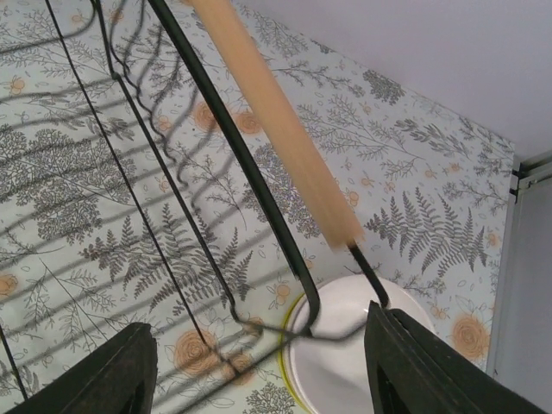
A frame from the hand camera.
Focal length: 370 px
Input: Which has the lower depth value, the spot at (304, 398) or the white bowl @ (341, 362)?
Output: spot at (304, 398)
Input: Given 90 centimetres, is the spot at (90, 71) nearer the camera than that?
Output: Yes
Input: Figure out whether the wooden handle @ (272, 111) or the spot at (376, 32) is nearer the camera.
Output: wooden handle @ (272, 111)
